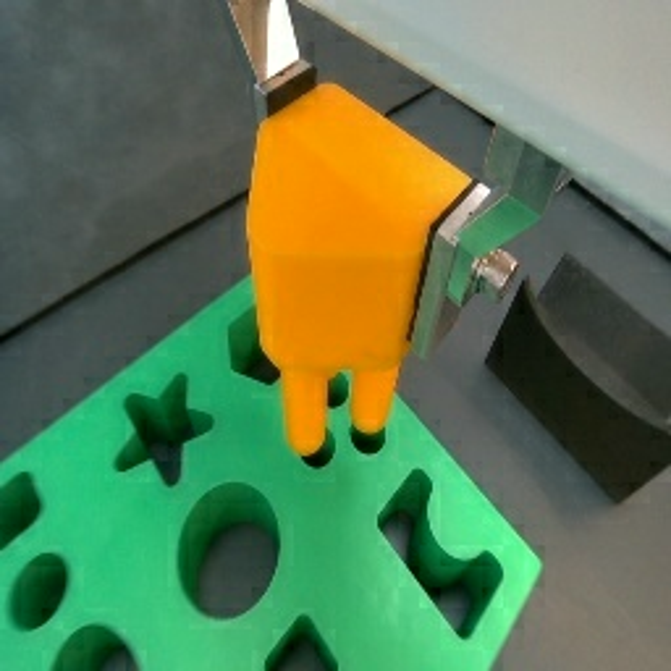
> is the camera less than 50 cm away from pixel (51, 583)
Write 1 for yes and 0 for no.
1
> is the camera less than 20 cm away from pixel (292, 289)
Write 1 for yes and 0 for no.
1
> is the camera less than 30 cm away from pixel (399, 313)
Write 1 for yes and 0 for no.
1
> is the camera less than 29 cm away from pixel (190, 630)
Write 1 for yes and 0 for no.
1
